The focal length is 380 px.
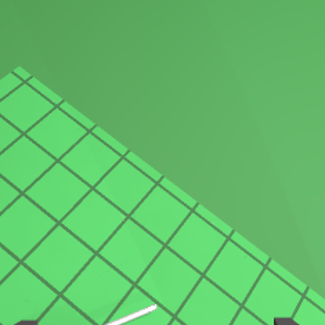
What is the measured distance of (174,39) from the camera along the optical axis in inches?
17.96

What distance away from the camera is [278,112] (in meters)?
0.43

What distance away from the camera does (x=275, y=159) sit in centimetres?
40.3

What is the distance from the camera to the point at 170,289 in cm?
33.2
